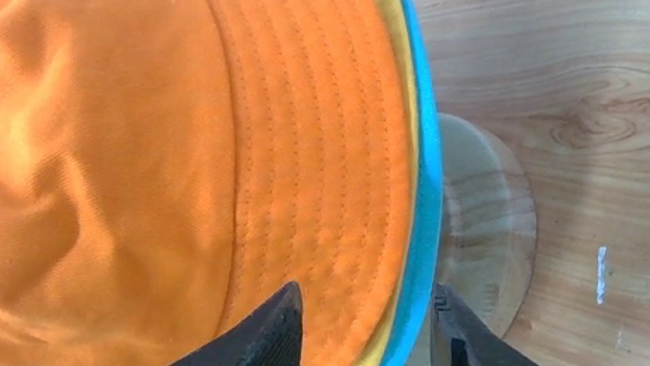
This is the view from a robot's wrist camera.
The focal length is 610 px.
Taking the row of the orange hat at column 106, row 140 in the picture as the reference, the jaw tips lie below it.
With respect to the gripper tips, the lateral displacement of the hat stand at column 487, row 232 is 5 cm to the right.
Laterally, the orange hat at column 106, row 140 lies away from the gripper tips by 7 cm to the left.
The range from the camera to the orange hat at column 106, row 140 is 16 cm.
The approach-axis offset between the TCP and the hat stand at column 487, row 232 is 11 cm.
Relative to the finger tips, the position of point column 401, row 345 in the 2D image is lower.
